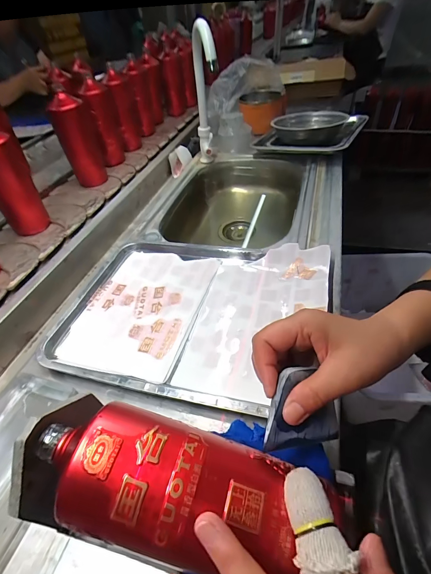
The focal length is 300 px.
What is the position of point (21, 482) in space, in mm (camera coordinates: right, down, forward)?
(-143, 144, 221)

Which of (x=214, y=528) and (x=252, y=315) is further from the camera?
(x=252, y=315)

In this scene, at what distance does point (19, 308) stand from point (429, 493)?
0.544m

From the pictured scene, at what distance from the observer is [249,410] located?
320mm

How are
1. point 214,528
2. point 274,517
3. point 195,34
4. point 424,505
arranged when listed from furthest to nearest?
1. point 195,34
2. point 424,505
3. point 274,517
4. point 214,528

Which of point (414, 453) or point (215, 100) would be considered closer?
point (414, 453)

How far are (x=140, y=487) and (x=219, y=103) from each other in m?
1.038

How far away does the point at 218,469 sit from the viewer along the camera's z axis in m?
0.198

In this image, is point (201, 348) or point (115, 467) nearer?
point (115, 467)

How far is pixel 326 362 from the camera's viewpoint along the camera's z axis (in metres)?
0.228

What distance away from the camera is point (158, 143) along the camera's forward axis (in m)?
0.932

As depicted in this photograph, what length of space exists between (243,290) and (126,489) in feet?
1.088

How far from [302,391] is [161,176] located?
783 mm

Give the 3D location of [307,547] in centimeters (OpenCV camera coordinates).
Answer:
(5.0, 14.1, 16.2)

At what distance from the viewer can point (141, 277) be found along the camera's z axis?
20.70 inches

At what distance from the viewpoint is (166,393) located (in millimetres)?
351

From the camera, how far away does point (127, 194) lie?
2.288ft

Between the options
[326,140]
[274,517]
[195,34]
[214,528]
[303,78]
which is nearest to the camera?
[214,528]

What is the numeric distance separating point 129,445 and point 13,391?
0.227 metres

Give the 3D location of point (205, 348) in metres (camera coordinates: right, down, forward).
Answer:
(-0.014, 0.082, 0.404)

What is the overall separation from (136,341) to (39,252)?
0.996ft

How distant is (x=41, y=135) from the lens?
1109mm

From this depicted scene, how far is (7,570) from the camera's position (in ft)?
0.895
